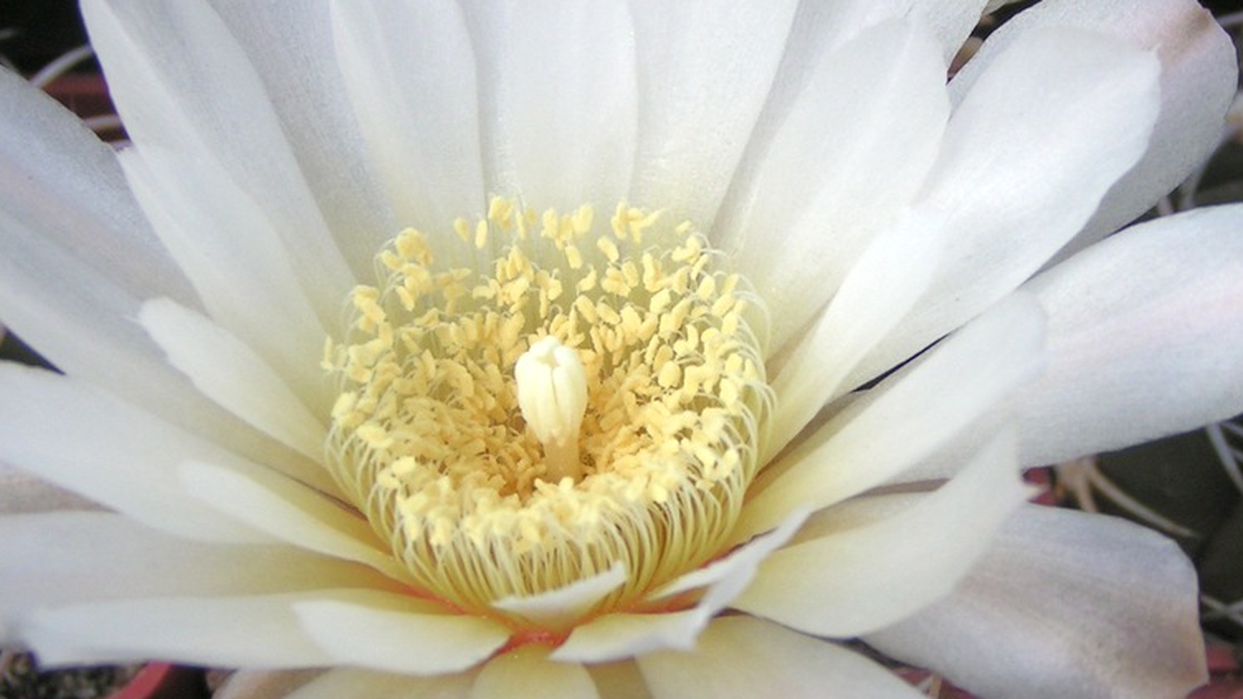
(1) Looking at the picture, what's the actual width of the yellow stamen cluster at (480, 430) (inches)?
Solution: About 0.9 in.
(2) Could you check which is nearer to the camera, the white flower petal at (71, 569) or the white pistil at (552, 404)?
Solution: The white flower petal, it seems.
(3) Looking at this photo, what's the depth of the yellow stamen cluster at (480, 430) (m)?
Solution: Its depth is about 0.144 m.
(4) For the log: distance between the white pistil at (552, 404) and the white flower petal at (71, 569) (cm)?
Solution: I get 3.1 cm.
